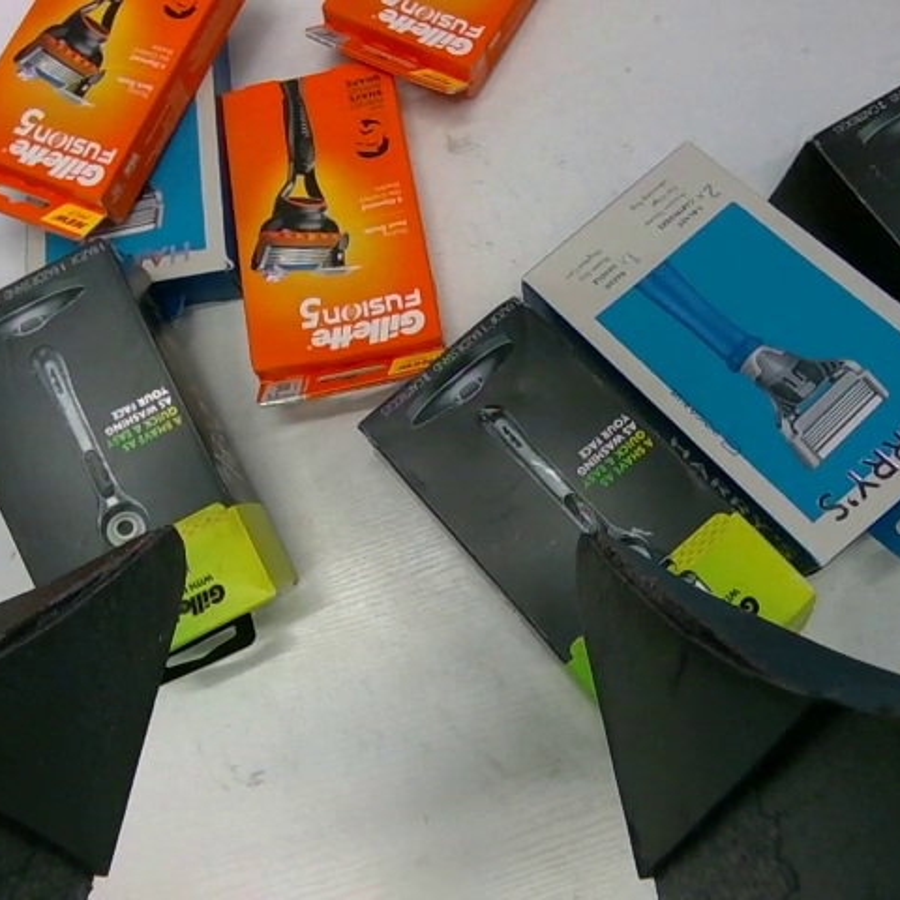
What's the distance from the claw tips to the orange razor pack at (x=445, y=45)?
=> 0.355 metres
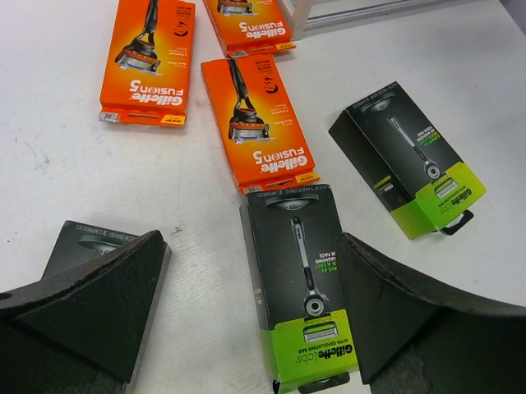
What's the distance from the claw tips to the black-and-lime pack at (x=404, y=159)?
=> 0.302 metres
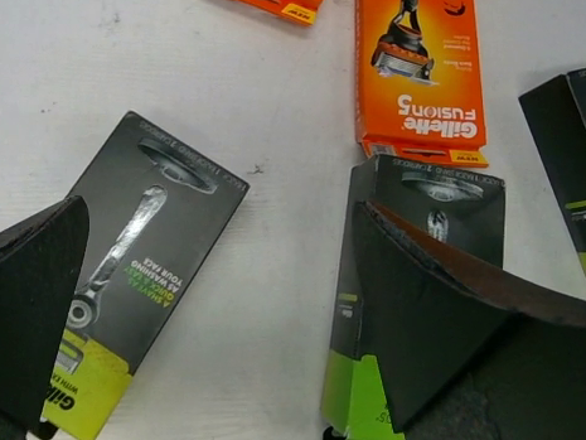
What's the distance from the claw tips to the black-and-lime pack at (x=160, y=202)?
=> 0.175 metres
